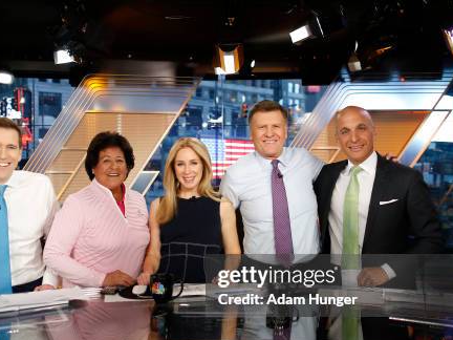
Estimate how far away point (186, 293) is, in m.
2.12
